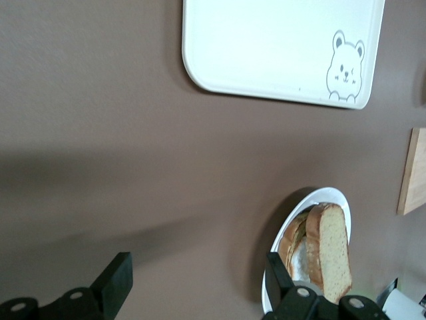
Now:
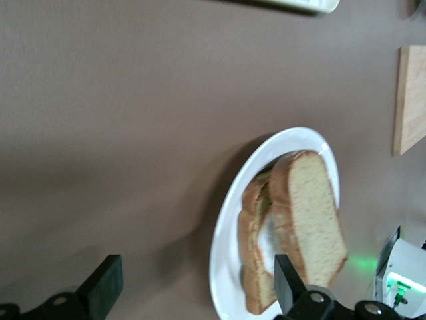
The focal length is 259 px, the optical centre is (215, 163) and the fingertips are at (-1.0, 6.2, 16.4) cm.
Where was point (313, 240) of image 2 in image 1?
[330, 266]
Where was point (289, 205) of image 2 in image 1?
[319, 239]
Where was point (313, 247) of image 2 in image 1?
[329, 271]
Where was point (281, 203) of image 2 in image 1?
[312, 237]
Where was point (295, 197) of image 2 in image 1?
[322, 234]
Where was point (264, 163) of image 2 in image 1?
[303, 208]
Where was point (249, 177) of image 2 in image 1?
[294, 216]
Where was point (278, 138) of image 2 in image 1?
[316, 193]
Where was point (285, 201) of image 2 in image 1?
[316, 236]
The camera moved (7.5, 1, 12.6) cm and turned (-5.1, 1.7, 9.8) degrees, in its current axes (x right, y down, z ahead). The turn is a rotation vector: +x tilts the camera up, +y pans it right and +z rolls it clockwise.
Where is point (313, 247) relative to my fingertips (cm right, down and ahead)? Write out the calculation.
In image 1: (329, 271)
Lens distortion: small
With the camera's turn undone = (329, 271) rotated by (5.1, -1.7, -9.8) degrees = (331, 225)
Parallax in y = 225 − 247 = -22 px
Pixels from centre = 225 − 163 = 62 px
Depth = (focal length × move down − pixels from centre × move ahead) ÷ parallax = (259 × 1 − 62 × 12.6) ÷ (-22) = (259 − 781.2) ÷ (-22) = -522.2 ÷ (-22) = 23.7 cm
Right of the camera = (x − centre x) × depth ÷ focal length = (313 − 215) × 23.7 ÷ 259 = 9.0 cm
Down from the camera = (y − centre y) × depth ÷ focal length = (247 − 163) × 23.7 ÷ 259 = 7.7 cm
Offset = (right, down, depth) − fingertips = (9.0, 7.7, 23.7) − (-1.0, 6.2, 16.4) = (10.0, 1.5, 7.3) cm
If I closed now, would that point be between the fingertips? no
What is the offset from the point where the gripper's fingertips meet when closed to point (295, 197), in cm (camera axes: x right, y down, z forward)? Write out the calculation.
In image 1: (322, 234)
Lens distortion: small, but the parallax is too slight for a reliable depth
Estimated depth ≈ 22.7 cm
Right of the camera = (x − centre x) × depth ÷ focal length = (295 − 215) × 22.7 ÷ 259 = 7.0 cm
Down from the camera = (y − centre y) × depth ÷ focal length = (197 − 163) × 22.7 ÷ 259 = 3.0 cm
Offset = (right, down, depth) − fingertips = (7.0, 3.0, 22.7) − (-1.0, 6.2, 16.4) = (8.0, -3.2, 6.3) cm
If I closed now, would that point be between the fingertips? no
